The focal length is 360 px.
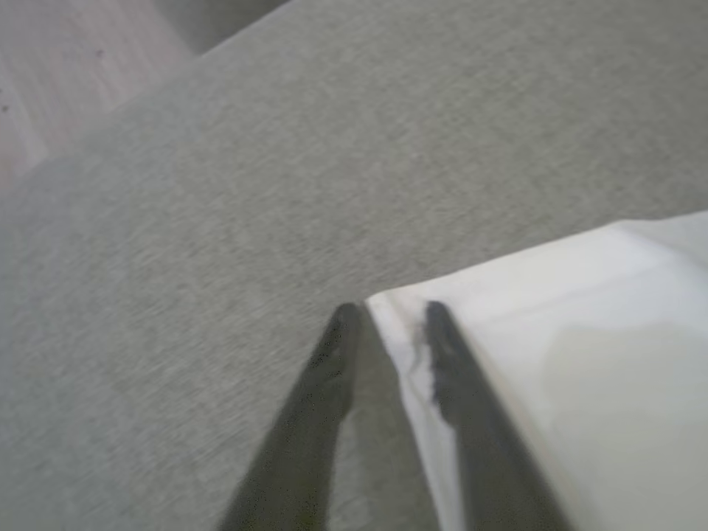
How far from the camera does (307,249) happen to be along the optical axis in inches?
4.41

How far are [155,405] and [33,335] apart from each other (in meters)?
0.048

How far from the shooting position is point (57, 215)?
12.7 cm

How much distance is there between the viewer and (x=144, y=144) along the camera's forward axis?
132mm

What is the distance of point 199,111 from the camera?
13.1 centimetres

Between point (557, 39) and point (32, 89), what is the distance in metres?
0.703

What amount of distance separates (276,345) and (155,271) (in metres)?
0.046

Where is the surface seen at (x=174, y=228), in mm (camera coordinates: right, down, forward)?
(-57, -12, 120)

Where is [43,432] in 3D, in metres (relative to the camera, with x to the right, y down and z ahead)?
(-0.092, 0.050, 0.110)

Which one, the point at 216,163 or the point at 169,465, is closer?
the point at 169,465

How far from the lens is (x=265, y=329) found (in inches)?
4.16

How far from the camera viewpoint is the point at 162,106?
0.135 m

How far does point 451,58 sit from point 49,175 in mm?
144

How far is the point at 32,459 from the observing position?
10.9cm

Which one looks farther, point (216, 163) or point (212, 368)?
point (216, 163)

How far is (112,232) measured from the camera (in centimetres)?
12.2
